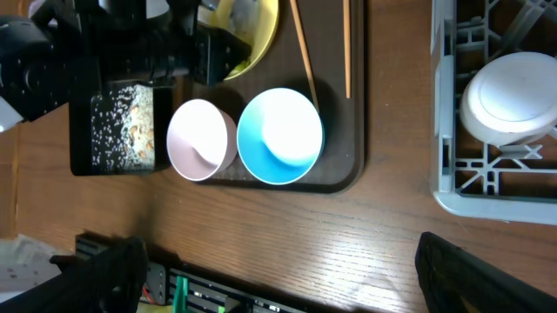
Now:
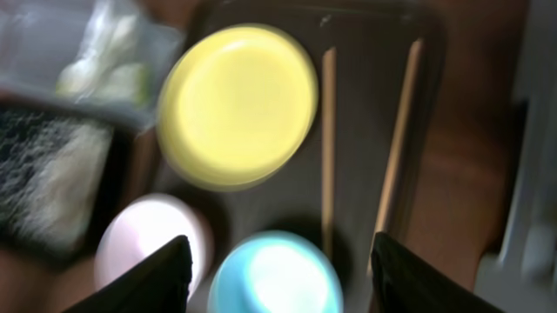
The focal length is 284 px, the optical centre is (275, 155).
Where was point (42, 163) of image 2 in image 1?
[123, 119]
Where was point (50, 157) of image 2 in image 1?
[127, 113]
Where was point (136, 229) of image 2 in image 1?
[184, 129]
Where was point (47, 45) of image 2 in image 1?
hidden
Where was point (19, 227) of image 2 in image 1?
[123, 164]
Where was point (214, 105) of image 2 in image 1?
hidden
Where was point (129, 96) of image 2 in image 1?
hidden
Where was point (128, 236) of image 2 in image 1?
[180, 135]
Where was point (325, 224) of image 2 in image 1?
[308, 80]
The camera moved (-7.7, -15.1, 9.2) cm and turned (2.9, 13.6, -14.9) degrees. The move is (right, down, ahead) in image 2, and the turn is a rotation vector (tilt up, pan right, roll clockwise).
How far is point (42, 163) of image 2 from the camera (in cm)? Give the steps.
In image 1: (123, 119)
Lens distortion: small
Without the rotation = (123, 119) rotated by (-2.9, -13.6, 14.9) degrees = (41, 75)
Disparity in y = 75 − 163 = -88 px
Pixels from centre = 75 − 155 = -80 px
Depth = (focal length × move down − pixels from centre × move ahead) / disparity = (284 × (-15.1) − (-80) × 9.2) / (-88) = (-4288.4 − (-736)) / (-88) = -3552.4 / (-88) = 40.4 cm
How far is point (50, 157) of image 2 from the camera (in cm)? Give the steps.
In image 1: (127, 113)
Lens distortion: small
Without the rotation = (127, 113) rotated by (-2.9, -13.6, 14.9) degrees = (48, 70)
Disparity in y = 70 − 157 = -87 px
Pixels from centre = 70 − 155 = -85 px
Depth = (focal length × move down − pixels from centre × move ahead) / disparity = (284 × (-15.1) − (-85) × 9.2) / (-87) = (-4288.4 − (-782)) / (-87) = -3506.4 / (-87) = 40.3 cm
